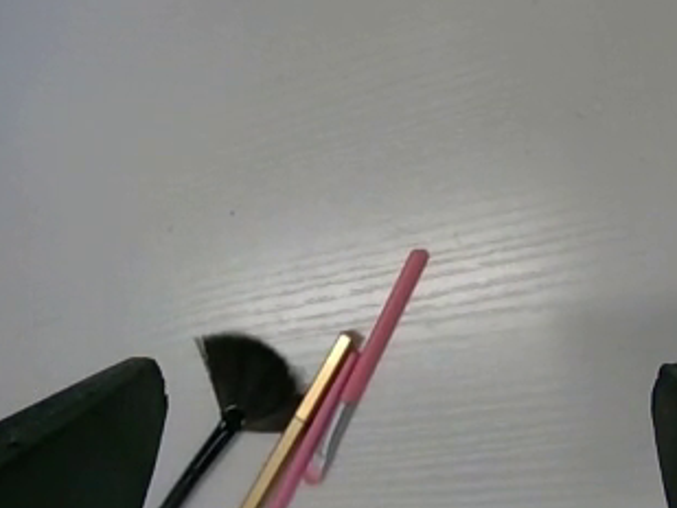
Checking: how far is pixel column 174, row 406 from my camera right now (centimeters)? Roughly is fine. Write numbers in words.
Thirty-eight centimetres.

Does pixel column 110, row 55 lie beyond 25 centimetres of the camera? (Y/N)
Y.

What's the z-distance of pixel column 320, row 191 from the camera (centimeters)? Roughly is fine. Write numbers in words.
Thirty-five centimetres.

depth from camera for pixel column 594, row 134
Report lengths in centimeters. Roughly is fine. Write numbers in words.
Thirty centimetres.

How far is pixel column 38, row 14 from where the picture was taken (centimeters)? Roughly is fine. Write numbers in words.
Forty-one centimetres.

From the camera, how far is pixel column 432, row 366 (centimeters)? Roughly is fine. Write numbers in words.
Thirty-three centimetres.

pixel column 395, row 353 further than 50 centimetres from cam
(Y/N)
N.

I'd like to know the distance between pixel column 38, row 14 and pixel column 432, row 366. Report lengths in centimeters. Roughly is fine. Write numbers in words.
Twenty-four centimetres.

